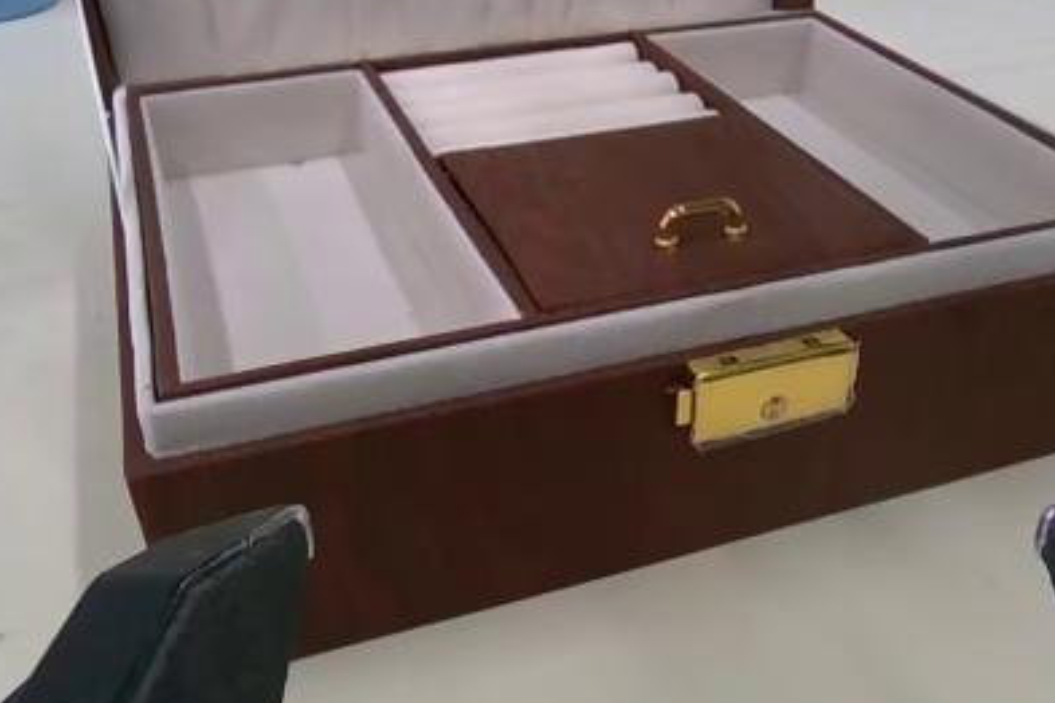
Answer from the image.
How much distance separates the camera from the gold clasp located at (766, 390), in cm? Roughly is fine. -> Approximately 20 centimetres.
